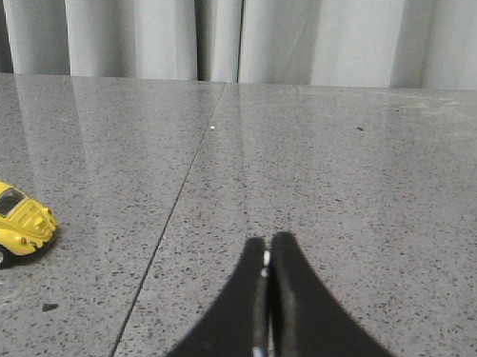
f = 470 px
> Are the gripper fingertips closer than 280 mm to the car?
Yes
